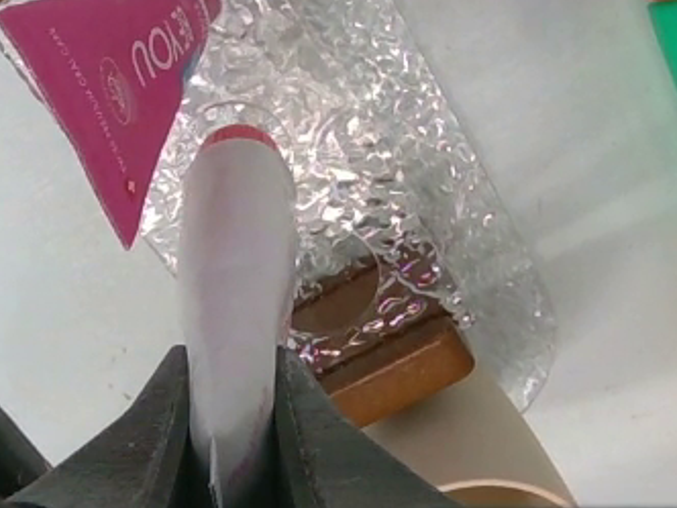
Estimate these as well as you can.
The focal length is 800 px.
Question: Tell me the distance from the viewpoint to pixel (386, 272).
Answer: about 310 mm

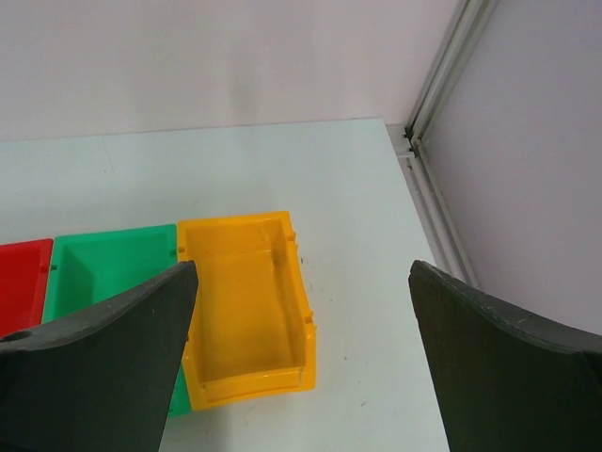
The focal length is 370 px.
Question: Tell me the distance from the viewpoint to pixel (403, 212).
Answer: about 517 mm

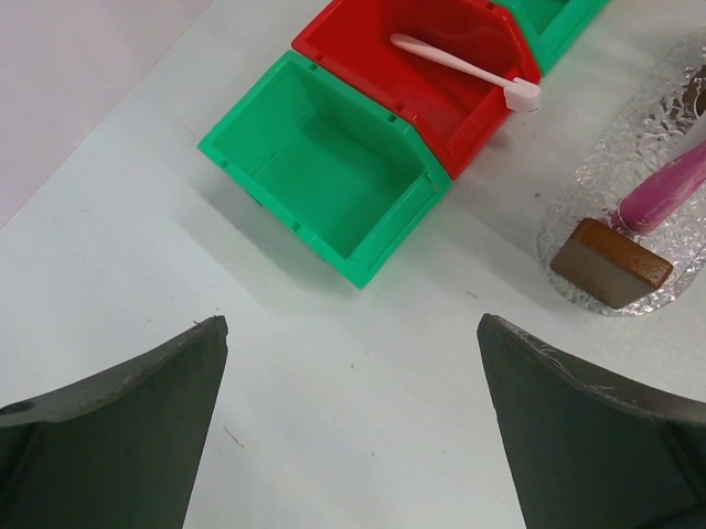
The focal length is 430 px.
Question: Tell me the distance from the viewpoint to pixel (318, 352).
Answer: about 383 mm

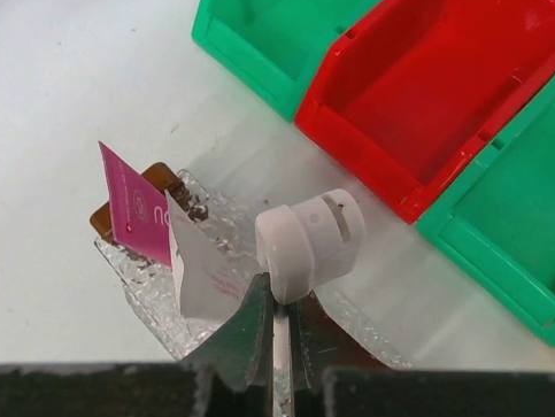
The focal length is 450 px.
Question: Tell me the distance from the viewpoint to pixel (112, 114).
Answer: about 405 mm

